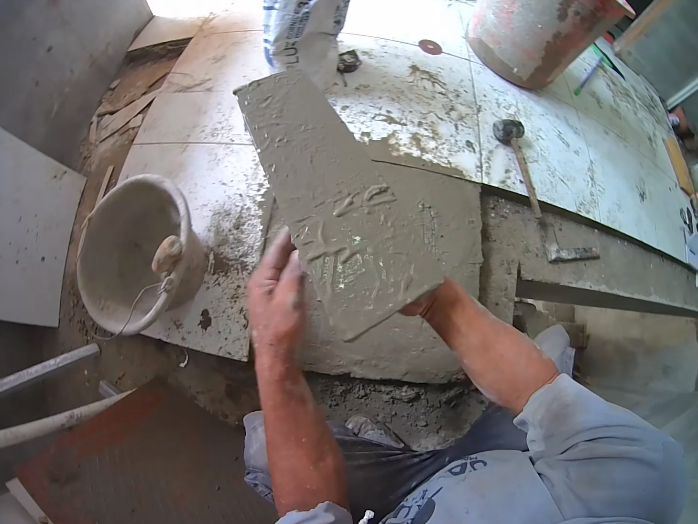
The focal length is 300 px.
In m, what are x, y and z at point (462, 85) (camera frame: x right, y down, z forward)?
(0.355, -0.563, 0.761)

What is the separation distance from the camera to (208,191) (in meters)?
0.638

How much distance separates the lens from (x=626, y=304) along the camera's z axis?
29.83 inches

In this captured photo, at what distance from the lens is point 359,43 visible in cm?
75.9

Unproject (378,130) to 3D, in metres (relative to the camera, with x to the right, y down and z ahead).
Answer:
(0.074, -0.335, 0.695)

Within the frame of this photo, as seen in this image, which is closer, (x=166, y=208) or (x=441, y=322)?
(x=441, y=322)

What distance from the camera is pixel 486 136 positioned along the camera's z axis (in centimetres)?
72.5

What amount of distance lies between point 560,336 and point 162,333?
92.4cm

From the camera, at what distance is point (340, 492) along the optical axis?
0.859 ft

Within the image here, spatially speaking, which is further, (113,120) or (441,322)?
(113,120)

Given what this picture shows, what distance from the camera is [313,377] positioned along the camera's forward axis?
2.025ft

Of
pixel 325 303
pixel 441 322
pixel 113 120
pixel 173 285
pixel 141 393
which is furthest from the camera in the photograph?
pixel 113 120

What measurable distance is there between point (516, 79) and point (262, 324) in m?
1.070

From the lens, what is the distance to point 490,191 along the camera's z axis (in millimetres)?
717

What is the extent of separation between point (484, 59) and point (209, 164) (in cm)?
93.6

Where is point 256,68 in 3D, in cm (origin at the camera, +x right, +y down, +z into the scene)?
(-27.9, -57.9, 71.3)

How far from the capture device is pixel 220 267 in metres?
0.612

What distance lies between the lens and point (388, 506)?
31.3 cm

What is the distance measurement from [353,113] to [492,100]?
1.537 ft

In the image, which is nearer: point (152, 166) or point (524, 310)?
point (152, 166)

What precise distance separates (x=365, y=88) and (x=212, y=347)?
77.1cm

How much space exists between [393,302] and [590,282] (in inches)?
35.05

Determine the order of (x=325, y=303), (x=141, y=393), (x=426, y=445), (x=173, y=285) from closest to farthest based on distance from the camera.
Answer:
(x=325, y=303)
(x=173, y=285)
(x=141, y=393)
(x=426, y=445)
